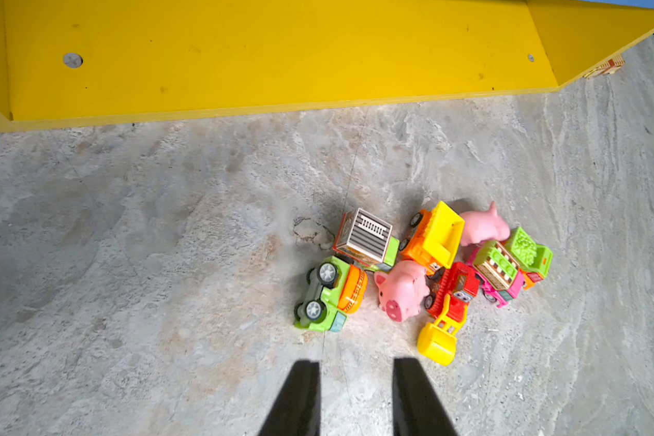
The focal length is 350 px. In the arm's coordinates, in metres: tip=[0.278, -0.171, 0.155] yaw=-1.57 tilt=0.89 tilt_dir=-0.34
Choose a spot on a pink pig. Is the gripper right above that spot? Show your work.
Pink pig: pixel (402, 285)
Spot straight below the gripper: (268, 342)
Gap right in the image: about 0.080 m
Gap up in the image: about 0.033 m
Image right, in the arm's axes = (cos(yaw), sin(yaw)) = (cos(-1.57), sin(-1.57)) = (0.001, -1.000)
Image up, in the arm's axes = (-sin(yaw), cos(yaw)) = (1.000, 0.001)
Move = gap right * image right + gap up * image up = 0.080 * (0.001, -1.000) + 0.033 * (1.000, 0.001) = (0.033, -0.080) m
Target = tip + move = (0.278, -0.171) + (0.033, -0.080) = (0.311, -0.251) m
Length of the move = sqrt(0.033^2 + (-0.080)^2) = 0.087 m
Lined up (within 0.02 m)? 0.087 >= 0.02, so no
